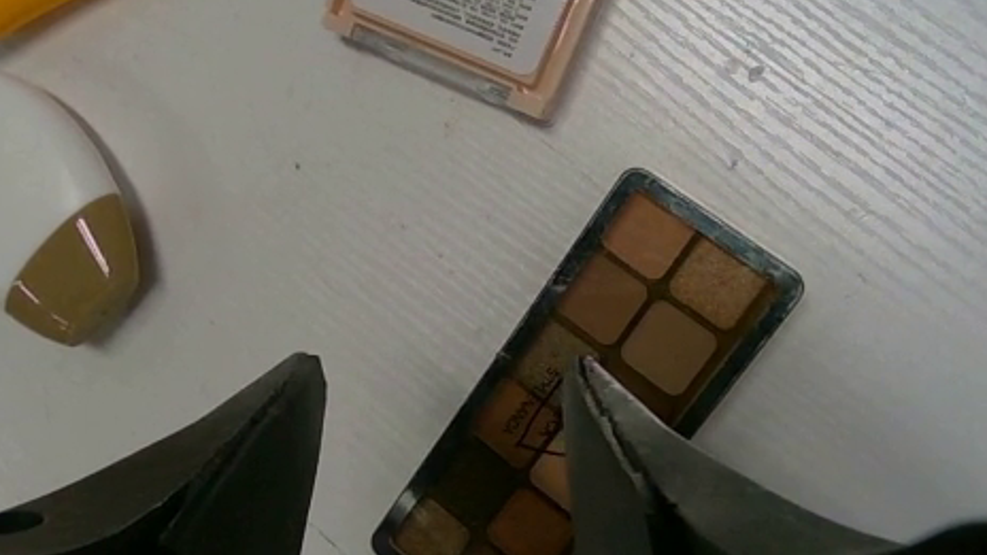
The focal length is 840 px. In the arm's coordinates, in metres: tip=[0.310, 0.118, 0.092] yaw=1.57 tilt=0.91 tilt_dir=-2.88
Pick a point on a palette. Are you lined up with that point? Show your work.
Palette: at (658, 292)
Going straight down, the gripper lands at: (546, 341)
Error right in the picture ≈ 0.029 m
Error up in the picture ≈ 0.013 m
Picture right, in the arm's axes = (cos(yaw), sin(yaw)) = (cos(1.57), sin(1.57)) = (0.001, 1.000)
Picture up, in the arm's axes = (-sin(yaw), cos(yaw)) = (-1.000, 0.001)
Move = error right × picture right + error up × picture up = 0.029 × (0.001, 1.000) + 0.013 × (-1.000, 0.001) = (-0.013, 0.029) m
Target = tip + move = (0.310, 0.118) + (-0.013, 0.029) = (0.297, 0.147) m
Length of the move = √((-0.013)² + 0.029²) = 0.032 m
Lined up (within 0.02 m)? 0.032 ≥ 0.02, so no
